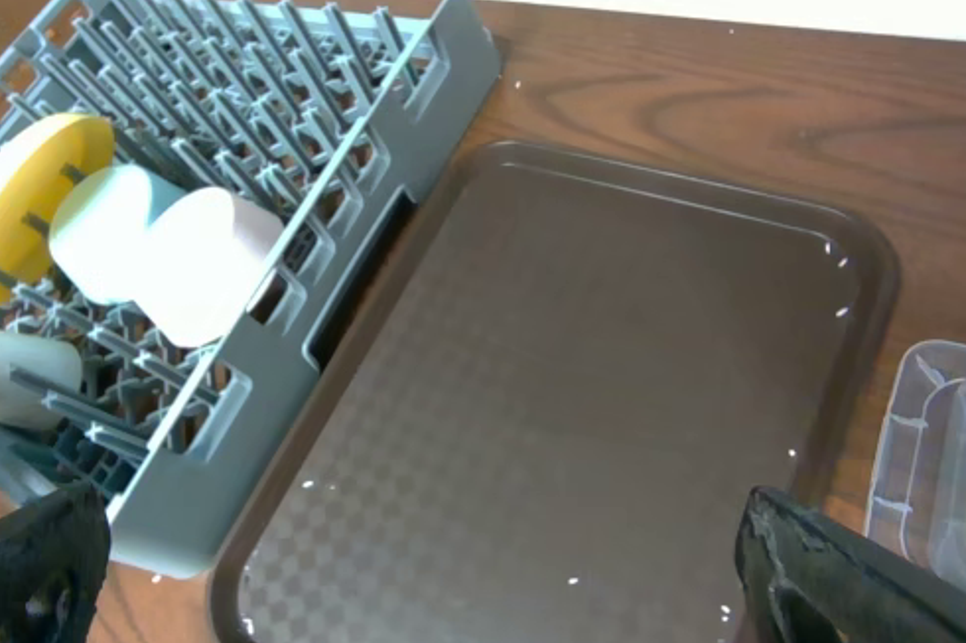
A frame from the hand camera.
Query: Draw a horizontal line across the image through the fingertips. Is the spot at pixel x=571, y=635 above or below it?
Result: below
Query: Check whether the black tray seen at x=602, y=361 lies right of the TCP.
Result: yes
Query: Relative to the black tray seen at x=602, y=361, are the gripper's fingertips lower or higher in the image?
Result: lower
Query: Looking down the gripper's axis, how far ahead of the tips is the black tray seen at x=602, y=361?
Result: 0.282 m
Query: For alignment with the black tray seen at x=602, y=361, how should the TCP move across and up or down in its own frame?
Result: right 0.117 m and down 0.128 m
